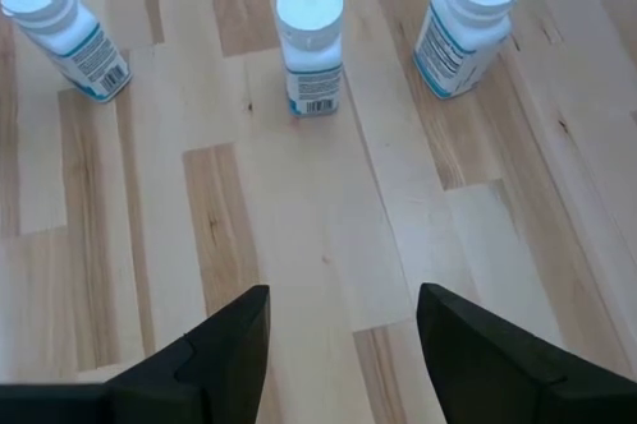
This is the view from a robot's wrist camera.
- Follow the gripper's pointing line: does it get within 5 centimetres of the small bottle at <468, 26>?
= No
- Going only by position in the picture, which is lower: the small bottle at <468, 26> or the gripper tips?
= The gripper tips
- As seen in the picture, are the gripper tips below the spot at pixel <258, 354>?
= No
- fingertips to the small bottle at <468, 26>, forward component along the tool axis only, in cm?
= 18.2
